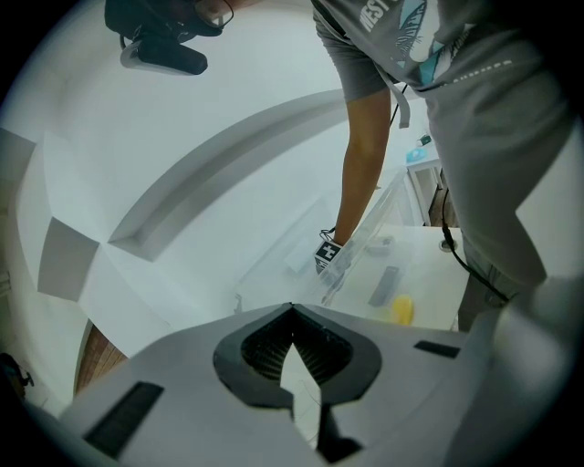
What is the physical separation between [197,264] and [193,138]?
489mm

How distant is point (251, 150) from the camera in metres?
0.556

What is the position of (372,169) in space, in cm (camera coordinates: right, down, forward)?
(17.0, -13.6, 25.1)

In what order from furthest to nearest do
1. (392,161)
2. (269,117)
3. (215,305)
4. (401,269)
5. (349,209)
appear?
(392,161) → (215,305) → (269,117) → (401,269) → (349,209)

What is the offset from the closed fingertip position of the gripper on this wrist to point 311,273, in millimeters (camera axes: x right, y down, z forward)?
(89, 146, 564)

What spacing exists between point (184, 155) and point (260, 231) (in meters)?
0.411

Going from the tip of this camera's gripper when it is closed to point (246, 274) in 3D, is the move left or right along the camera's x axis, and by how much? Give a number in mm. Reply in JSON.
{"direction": "left", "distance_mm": 215}

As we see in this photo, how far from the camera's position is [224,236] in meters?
0.554

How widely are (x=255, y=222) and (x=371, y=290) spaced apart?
20.52 inches

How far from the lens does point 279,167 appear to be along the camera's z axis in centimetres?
60.9

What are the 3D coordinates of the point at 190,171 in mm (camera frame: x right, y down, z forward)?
(-397, -245, 438)

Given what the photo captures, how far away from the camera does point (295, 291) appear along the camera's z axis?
2.241 ft

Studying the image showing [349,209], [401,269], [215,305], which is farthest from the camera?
[215,305]

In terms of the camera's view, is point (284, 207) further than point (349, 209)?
Yes

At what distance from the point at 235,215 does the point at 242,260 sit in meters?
0.199

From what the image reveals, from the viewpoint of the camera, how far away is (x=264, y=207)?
1.979ft

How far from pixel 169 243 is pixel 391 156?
155.3cm

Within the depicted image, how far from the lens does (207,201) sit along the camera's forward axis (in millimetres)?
516

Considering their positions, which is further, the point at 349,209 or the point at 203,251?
the point at 203,251

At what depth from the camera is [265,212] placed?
0.606 m

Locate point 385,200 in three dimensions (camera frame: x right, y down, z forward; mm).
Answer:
(198, -71, 256)

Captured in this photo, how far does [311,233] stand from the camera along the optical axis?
66.0cm

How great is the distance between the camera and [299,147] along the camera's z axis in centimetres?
63.2

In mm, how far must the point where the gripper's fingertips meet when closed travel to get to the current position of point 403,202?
418

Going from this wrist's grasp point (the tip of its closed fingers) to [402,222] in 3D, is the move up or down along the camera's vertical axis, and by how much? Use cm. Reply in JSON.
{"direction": "up", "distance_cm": 9.0}

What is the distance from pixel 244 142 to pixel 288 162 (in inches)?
9.00
